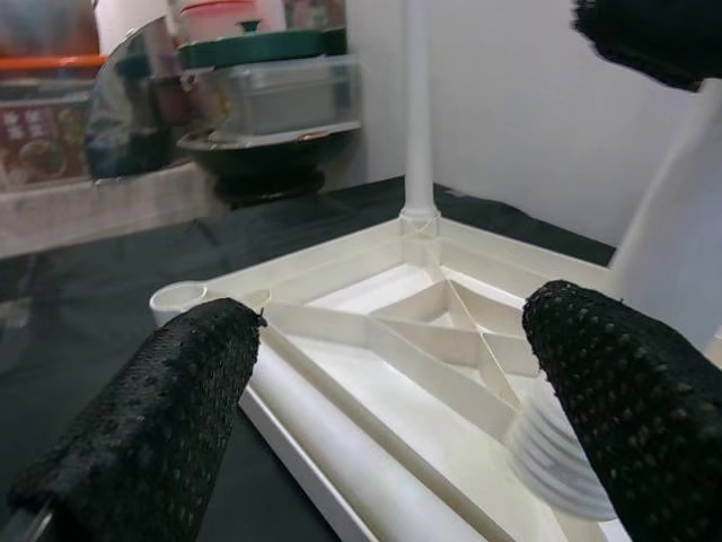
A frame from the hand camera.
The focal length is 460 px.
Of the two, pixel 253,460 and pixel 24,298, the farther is pixel 24,298.
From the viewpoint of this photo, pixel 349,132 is 101 centimeters away.
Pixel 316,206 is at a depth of 79 centimeters.
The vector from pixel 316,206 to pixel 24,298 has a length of 43 centimeters.
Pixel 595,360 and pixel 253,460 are 27 centimeters apart.
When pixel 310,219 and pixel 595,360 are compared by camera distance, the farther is pixel 310,219.
